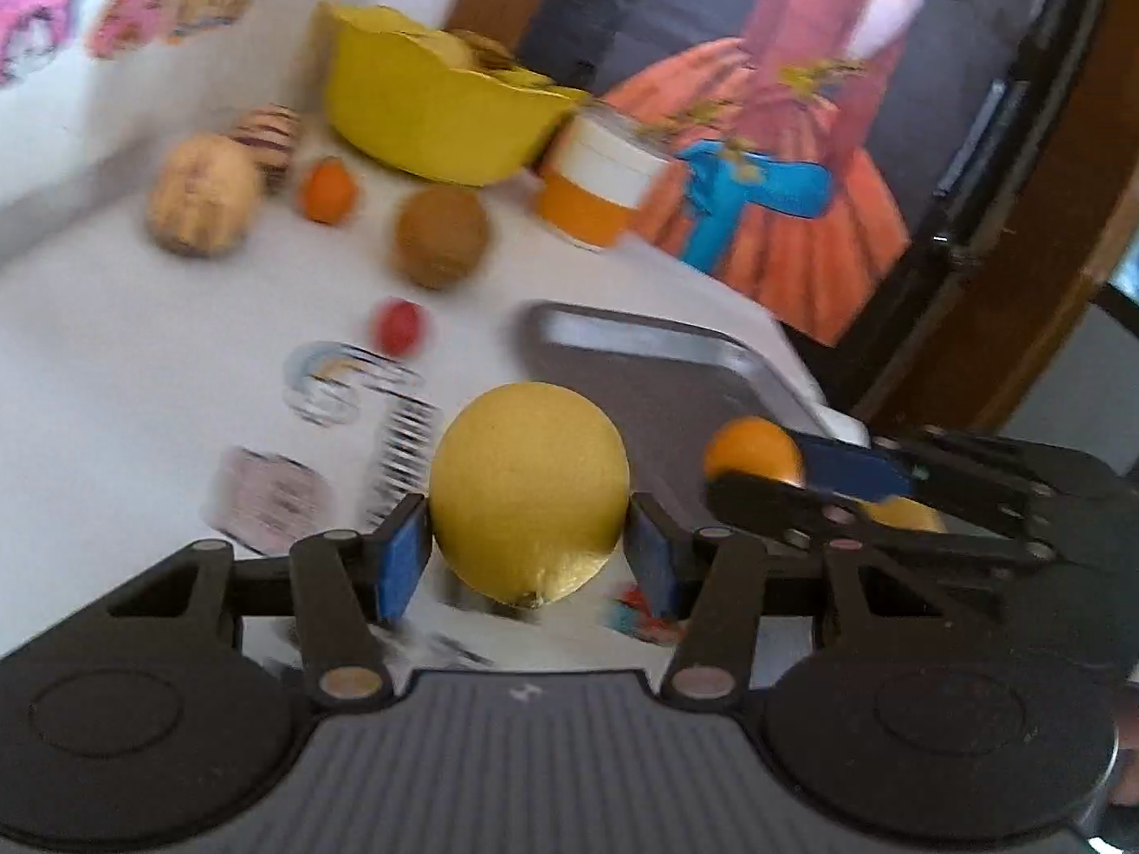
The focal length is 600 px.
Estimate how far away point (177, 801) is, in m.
0.04
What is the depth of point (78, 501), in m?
0.12
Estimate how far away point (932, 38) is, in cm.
66.6
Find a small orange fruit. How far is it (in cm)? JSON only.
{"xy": [326, 197], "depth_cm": 29.8}
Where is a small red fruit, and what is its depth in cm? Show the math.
Pixel: (402, 322)
Opposite edges: (399, 300), (399, 357)
Size in pixels = 357 − 300 = 57 px
True size ≈ 2.3 cm
Distance = focal length × true size / size in pixels = 600 × 2.3 / 57 = 24.2 cm
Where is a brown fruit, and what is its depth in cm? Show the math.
Pixel: (443, 226)
Opposite edges: (395, 237), (490, 237)
Size in pixels = 490 − 395 = 95 px
True size ≈ 4.7 cm
Distance = focal length × true size / size in pixels = 600 × 4.7 / 95 = 29.7 cm
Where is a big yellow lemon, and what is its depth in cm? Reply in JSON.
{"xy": [528, 486], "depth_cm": 13.5}
